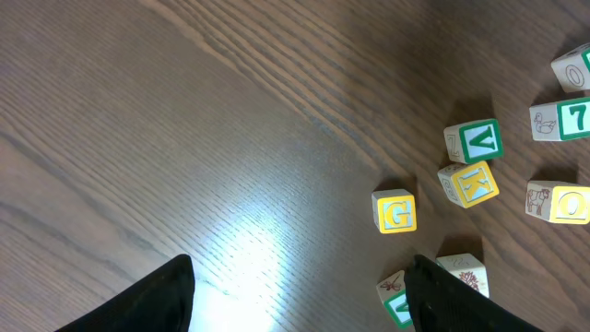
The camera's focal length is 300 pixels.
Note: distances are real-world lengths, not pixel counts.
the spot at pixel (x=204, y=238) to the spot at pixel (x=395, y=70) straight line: 24 centimetres
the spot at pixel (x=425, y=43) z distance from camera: 26 centimetres
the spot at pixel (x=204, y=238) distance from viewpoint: 29 centimetres
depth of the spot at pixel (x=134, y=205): 30 centimetres
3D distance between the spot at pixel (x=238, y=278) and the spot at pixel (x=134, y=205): 13 centimetres
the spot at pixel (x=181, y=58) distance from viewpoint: 28 centimetres
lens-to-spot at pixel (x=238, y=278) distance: 29 centimetres
